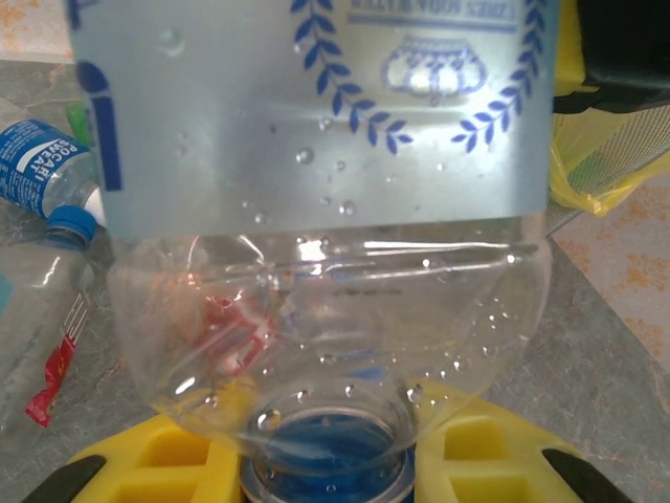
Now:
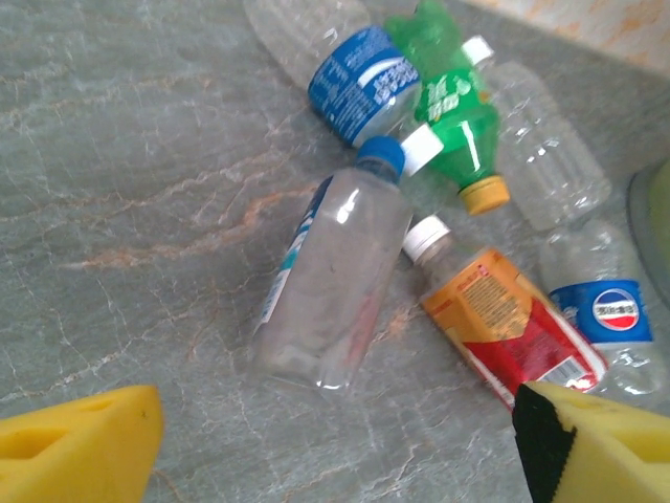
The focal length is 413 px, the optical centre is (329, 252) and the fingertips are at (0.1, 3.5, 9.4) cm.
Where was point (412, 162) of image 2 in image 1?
[101, 218]
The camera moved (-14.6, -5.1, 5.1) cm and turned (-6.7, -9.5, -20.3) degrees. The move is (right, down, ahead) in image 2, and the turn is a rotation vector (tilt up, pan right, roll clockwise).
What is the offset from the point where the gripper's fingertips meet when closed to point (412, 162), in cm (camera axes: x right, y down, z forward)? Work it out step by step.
In image 1: (101, 218)
Lens distortion: small
Corrected for the turn = (101, 218) rotated by (6.7, 9.5, 20.3) degrees = (210, 111)
Parallax in x = 210 − 412 = -202 px
Pixels from centre = 210 − 329 = -119 px
Depth = (focal length × move right − pixels from centre × move ahead) / parallax = (413 × (-14.6) − (-119) × 5.1) / (-202) = (-6029.8 − (-606.9)) / (-202) = -5422.9 / (-202) = 26.8 cm
Right of the camera = (x − centre x) × depth / focal length = (412 − 329) × 26.8 / 413 = 5.4 cm
Down from the camera = (y − centre y) × depth / focal length = (162 − 252) × 26.8 / 413 = -5.8 cm
Offset = (right, down, depth) − fingertips = (5.4, -5.8, 26.8) − (0.1, 3.5, 9.4) = (5.3, -9.3, 17.4) cm
Between the fingers? no
